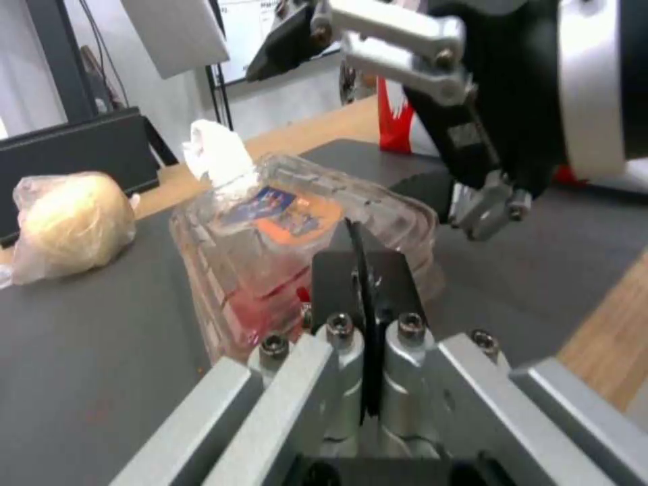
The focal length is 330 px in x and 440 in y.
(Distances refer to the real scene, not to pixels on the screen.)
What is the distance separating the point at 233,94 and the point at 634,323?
2889mm

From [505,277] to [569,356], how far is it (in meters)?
0.047

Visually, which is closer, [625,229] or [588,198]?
[625,229]

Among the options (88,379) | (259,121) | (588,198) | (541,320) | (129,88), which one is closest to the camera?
(541,320)

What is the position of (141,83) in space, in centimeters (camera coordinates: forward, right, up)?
(235.4, -133.2, 88.1)

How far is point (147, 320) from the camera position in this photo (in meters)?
0.209

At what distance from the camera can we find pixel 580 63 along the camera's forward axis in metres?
0.083

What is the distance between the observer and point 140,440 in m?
0.138

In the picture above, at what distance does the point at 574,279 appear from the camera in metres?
0.155

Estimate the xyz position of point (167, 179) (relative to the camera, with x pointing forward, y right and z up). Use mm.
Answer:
(515, -248, 77)

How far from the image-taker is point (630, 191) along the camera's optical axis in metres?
0.202

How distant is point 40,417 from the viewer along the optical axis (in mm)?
159

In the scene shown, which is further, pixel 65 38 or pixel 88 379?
pixel 65 38

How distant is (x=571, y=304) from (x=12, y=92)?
88.0 cm

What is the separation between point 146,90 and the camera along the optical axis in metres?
2.384

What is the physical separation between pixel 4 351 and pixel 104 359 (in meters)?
0.088

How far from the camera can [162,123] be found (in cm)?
248.5

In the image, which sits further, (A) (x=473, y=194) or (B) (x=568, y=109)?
(A) (x=473, y=194)

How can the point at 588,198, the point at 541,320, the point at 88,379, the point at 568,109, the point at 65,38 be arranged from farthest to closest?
the point at 65,38, the point at 588,198, the point at 88,379, the point at 541,320, the point at 568,109

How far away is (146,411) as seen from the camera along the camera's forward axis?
0.150 meters

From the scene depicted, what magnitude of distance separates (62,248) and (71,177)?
4.9 centimetres

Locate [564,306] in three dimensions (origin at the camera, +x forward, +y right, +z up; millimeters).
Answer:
(145, 108, -21)

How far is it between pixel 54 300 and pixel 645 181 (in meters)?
0.405
